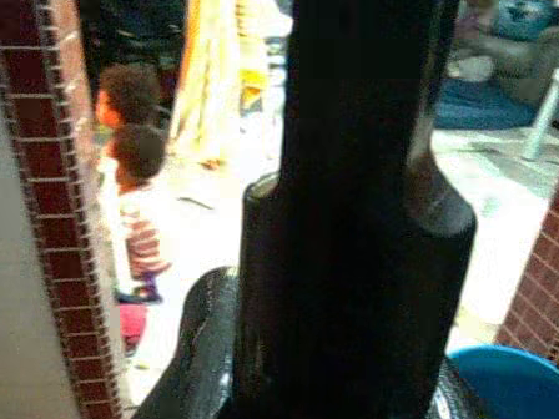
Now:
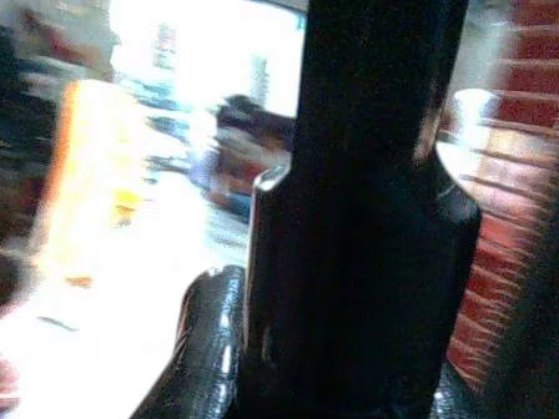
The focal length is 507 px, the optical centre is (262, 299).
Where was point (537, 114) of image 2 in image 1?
out of view
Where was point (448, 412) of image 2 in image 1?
on the gripper
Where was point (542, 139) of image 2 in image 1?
out of view
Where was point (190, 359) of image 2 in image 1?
on the gripper
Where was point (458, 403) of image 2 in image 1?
on the gripper
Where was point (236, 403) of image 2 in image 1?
on the gripper
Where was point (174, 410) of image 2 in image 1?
on the gripper
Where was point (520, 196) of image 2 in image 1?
out of view
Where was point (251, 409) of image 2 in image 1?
on the gripper
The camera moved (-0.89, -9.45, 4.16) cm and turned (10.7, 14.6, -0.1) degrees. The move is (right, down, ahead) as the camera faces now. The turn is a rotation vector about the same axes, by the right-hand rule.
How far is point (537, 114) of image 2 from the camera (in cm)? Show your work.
Same point in image 1: out of view, so can't triangulate
Estimated depth ≈ 78.5 cm
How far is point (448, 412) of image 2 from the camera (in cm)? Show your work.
Same point in image 1: it moves with the camera, so can't triangulate
Estimated depth ≈ 6.2 cm
